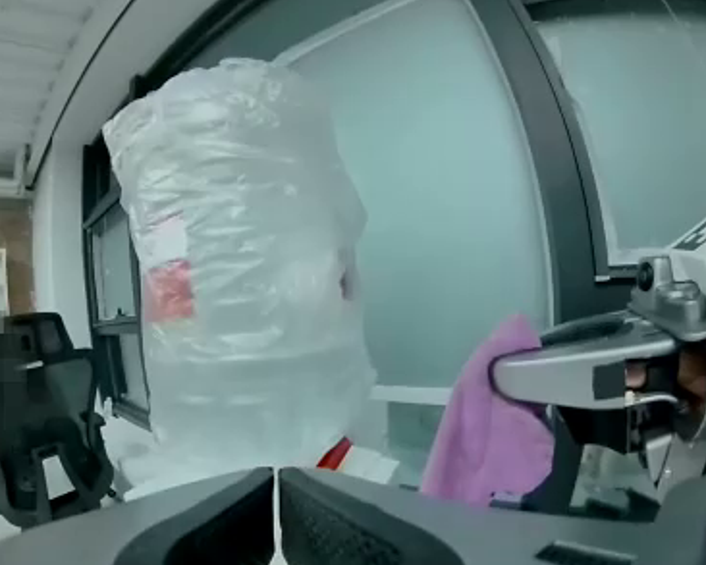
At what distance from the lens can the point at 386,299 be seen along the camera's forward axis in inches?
32.82

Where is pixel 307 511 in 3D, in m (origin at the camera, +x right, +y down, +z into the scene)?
(-0.011, 0.073, 0.075)

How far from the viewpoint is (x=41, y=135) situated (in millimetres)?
1465

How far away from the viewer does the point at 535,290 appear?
0.680 m

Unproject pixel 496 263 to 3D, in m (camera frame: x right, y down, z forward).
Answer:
(0.351, -0.052, 0.720)

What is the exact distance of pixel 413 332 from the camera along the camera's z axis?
80.3cm

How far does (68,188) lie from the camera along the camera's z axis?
1.557 m

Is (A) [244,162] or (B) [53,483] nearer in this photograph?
(A) [244,162]

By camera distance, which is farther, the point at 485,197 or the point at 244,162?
the point at 485,197

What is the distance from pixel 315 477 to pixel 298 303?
167mm

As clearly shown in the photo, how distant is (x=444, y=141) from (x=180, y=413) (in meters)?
0.841

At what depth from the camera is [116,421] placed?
1.368 meters

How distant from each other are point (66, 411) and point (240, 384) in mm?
1049

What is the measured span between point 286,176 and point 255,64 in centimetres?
12.5

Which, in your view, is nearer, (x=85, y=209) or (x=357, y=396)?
(x=357, y=396)

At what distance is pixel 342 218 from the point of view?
0.309m

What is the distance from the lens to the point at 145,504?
5.5cm

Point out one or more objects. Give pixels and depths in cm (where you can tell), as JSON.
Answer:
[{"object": "water dispenser", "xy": [232, 290]}, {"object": "black office chair", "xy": [39, 417], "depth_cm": 53.3}, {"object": "purple cloth", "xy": [485, 425], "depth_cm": 16.1}]
